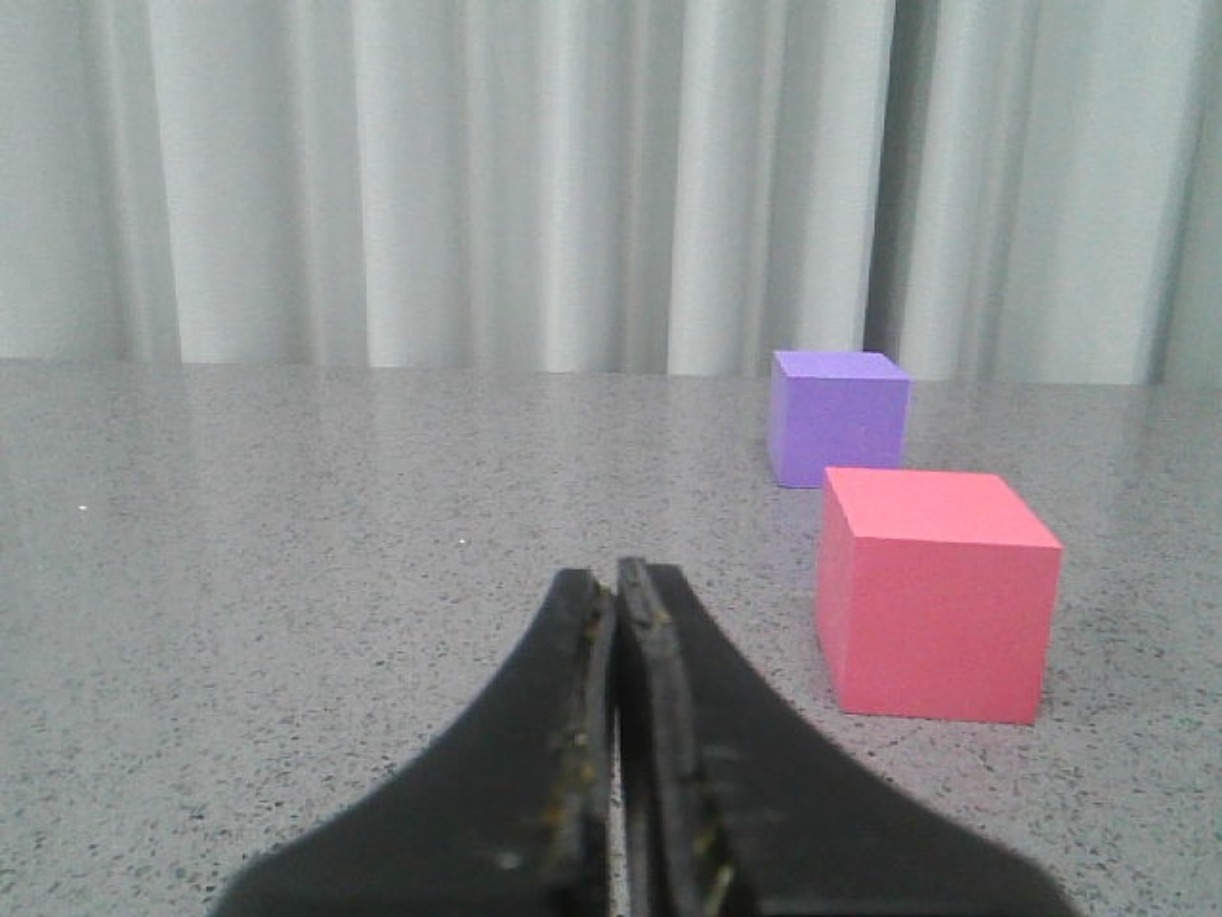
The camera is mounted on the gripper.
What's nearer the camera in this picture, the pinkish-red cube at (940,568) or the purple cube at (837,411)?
The pinkish-red cube is nearer the lens.
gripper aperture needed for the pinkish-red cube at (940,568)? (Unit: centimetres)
Maybe 7.6 cm.
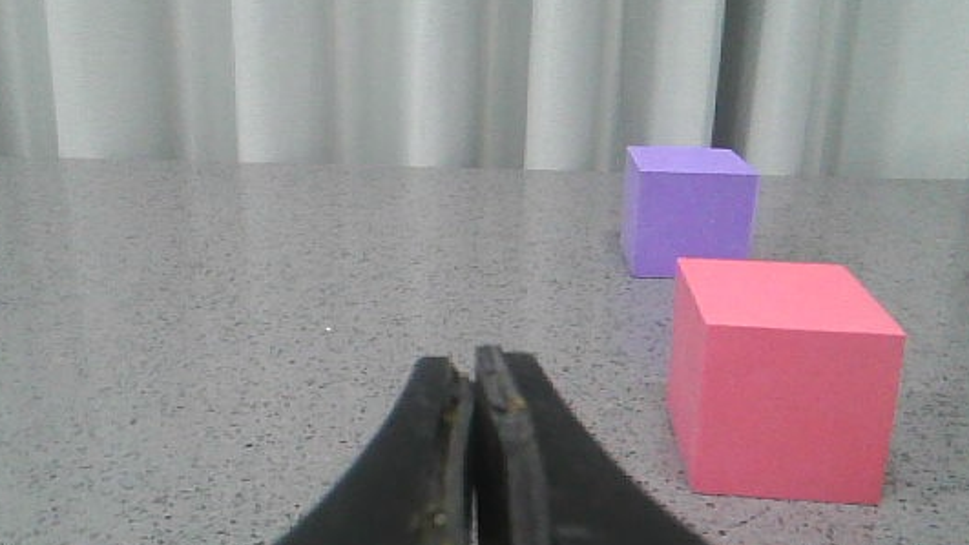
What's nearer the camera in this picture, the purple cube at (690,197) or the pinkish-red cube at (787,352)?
The pinkish-red cube is nearer the lens.
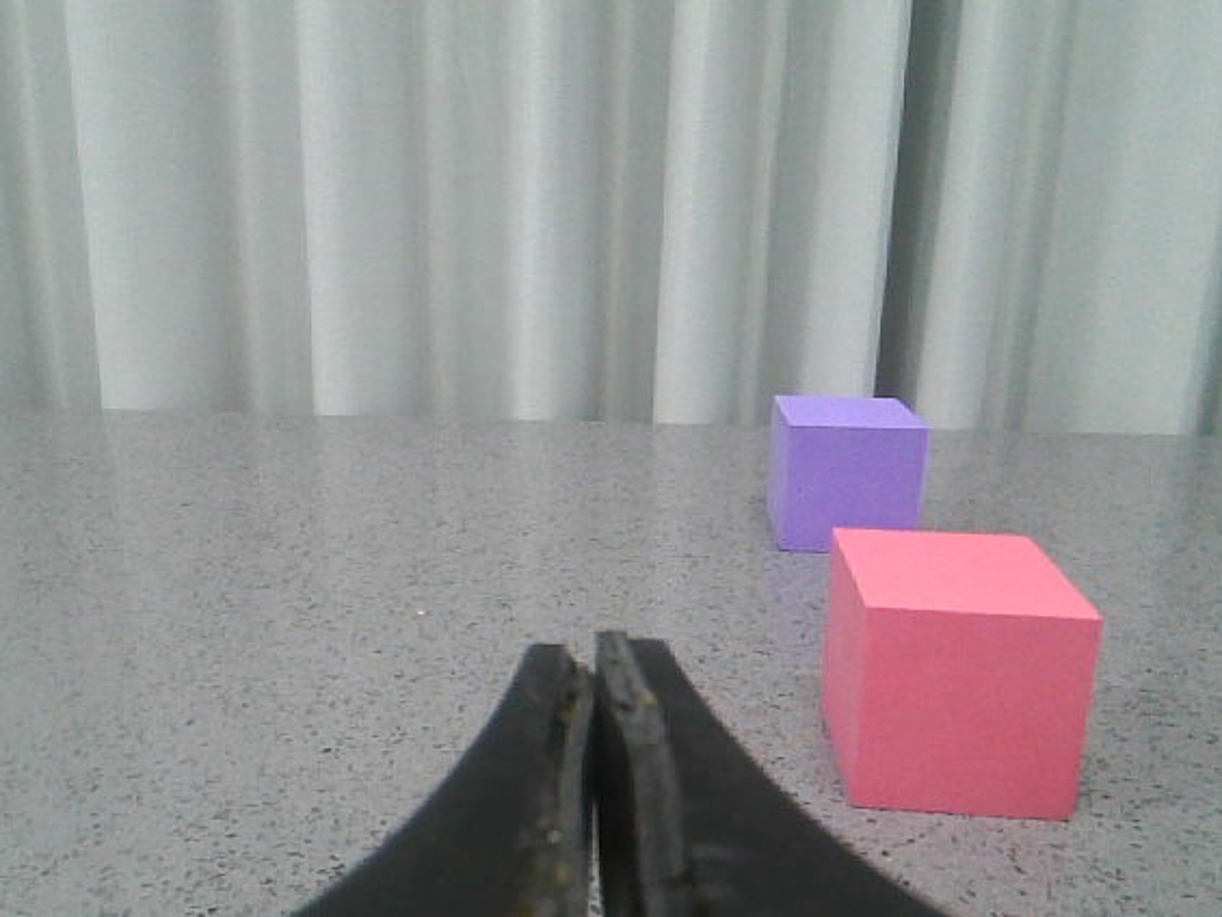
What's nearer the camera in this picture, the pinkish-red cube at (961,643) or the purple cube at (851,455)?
The pinkish-red cube is nearer the lens.
